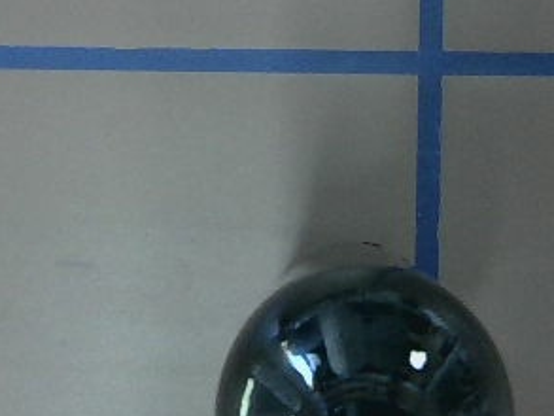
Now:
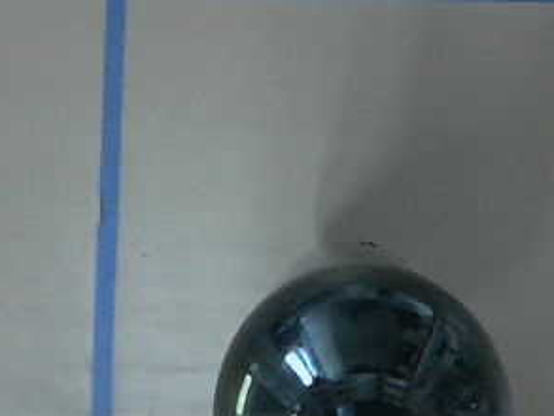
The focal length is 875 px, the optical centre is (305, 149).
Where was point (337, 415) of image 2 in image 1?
moved
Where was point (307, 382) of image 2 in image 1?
moved
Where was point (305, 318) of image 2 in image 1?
moved
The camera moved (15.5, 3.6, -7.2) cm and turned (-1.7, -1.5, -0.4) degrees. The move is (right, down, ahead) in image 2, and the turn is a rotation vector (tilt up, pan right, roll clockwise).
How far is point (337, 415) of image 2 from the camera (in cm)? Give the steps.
In image 1: it moved, so can't triangulate
Depth ≈ 16.8 cm
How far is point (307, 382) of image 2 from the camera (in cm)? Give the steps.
In image 1: it moved, so can't triangulate
Depth ≈ 18.8 cm
